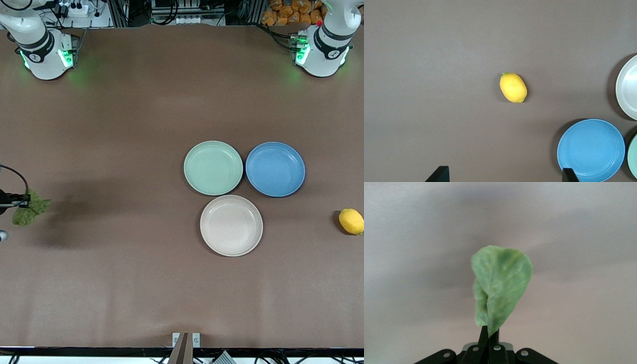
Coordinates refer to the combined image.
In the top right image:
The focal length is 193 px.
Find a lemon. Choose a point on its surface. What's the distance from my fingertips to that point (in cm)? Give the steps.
Where the fingertips would meet: pixel (506, 177), depth ≈ 16.4 cm
Lemon: pixel (513, 87), depth ≈ 49.2 cm
Forward = object depth − fingertip depth = 49.2 − 16.4 = 32.8 cm
Right of the fingertips ≈ -0.2 cm
Down from the fingertips ≈ -10.5 cm
Total distance = √(forward² + right² + down²) = √(32.8² + (-0.2)² + (-10.5)²) = 34.4 cm
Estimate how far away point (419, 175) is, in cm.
58.6
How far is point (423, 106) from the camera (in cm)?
55.6
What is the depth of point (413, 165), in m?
0.581
